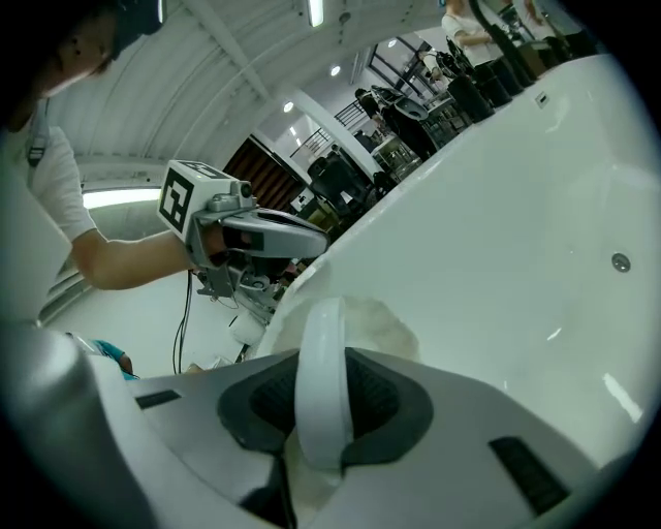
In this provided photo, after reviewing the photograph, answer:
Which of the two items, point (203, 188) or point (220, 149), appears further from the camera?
point (220, 149)

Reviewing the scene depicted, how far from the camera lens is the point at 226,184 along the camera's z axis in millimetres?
144

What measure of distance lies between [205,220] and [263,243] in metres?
0.061

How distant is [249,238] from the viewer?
0.142 metres

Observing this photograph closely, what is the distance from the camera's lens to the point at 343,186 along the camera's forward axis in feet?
5.928

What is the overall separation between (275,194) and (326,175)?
2508mm

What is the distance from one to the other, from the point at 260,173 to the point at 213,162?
1110 mm

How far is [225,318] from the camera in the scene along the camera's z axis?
249.6cm

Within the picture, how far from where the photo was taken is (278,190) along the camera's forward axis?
357.8 cm

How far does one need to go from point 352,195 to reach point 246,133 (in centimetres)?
218.0

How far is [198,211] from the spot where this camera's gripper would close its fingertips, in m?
0.167

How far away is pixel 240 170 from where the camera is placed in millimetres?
2660

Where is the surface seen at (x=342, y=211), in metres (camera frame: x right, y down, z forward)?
(0.154, -0.790, 2.015)

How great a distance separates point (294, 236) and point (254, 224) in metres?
0.040

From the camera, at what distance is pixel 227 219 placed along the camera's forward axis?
0.430ft

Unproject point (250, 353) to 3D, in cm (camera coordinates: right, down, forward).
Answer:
(-140.3, 146.3, 235.6)

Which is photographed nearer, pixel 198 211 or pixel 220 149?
pixel 198 211

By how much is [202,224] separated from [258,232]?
2.21 inches

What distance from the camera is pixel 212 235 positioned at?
0.428 ft

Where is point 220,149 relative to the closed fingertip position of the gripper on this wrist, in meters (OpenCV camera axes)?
(-1.848, -2.085, 1.794)

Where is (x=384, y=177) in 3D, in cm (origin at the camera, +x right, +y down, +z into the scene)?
(84.2, -145.5, 215.9)

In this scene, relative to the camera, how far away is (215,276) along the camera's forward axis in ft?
0.556
